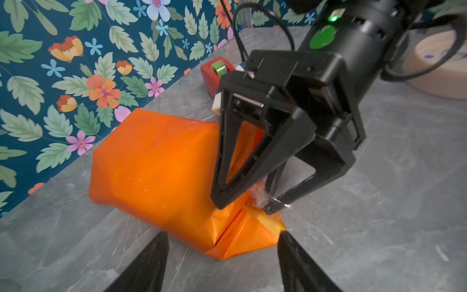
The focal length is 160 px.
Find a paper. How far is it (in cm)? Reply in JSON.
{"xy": [156, 162], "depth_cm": 19.6}
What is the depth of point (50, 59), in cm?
34.8
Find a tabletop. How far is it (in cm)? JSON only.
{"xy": [391, 202], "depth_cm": 18.2}
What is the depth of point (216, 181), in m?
0.121
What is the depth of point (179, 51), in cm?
54.0
